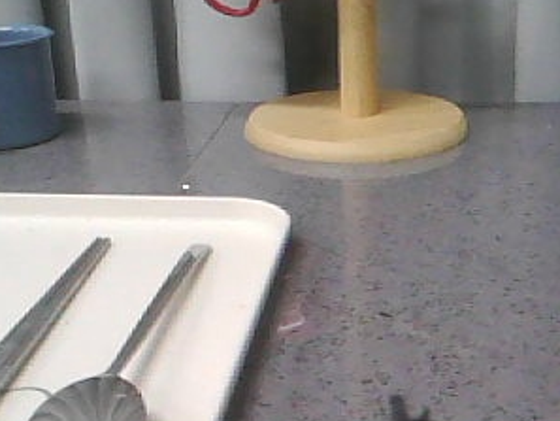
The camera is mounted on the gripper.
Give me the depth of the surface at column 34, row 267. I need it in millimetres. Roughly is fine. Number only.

428

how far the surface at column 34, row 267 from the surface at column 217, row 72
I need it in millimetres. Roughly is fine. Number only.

325

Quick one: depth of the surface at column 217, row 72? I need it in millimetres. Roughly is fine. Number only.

719

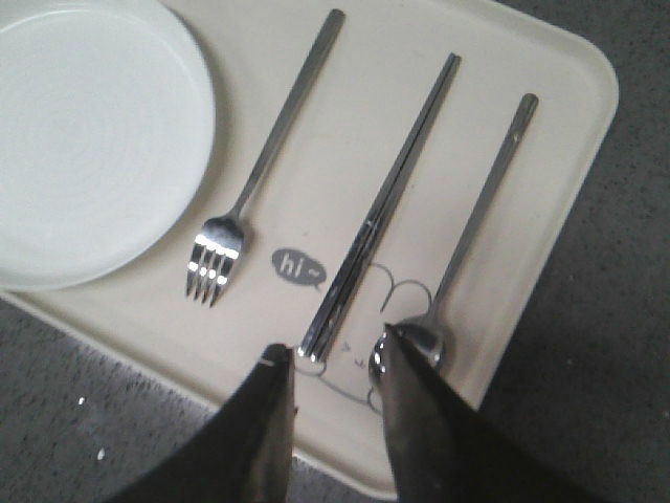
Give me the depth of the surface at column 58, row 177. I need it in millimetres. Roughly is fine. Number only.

293

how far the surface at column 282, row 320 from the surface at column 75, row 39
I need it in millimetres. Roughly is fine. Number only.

206

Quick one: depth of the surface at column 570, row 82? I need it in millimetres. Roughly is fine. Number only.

290

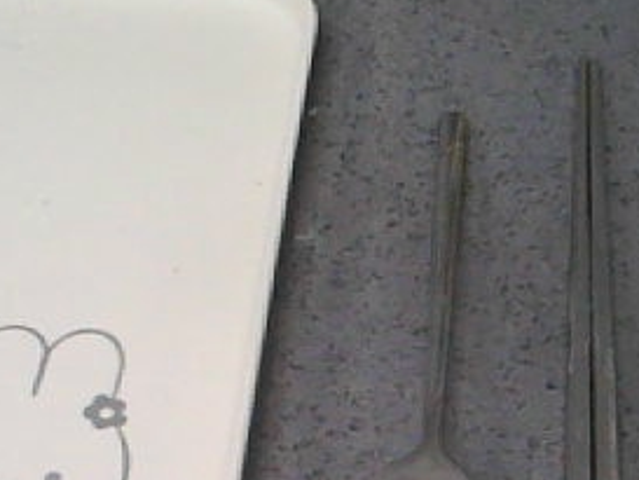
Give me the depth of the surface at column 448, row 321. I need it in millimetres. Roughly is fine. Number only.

326

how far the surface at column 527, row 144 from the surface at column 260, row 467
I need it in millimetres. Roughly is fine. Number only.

143

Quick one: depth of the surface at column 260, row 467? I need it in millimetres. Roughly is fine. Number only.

299

